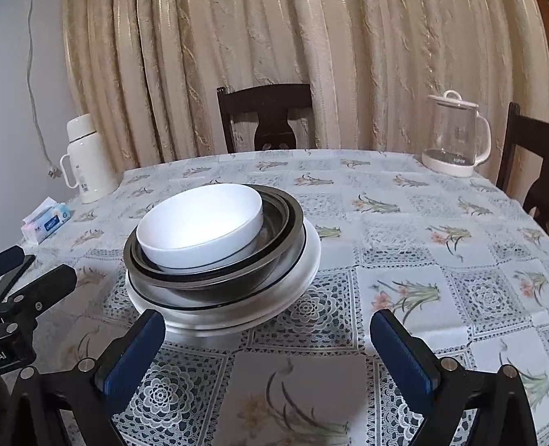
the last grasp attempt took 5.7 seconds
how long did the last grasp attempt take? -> 5.7 seconds
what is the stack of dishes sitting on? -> the table with the flowery cover
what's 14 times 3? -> it's 42
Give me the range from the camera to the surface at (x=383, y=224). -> 32.6 cm
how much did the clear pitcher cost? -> can't tell from the photo
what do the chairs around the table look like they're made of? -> they look like they're made of dark wood.
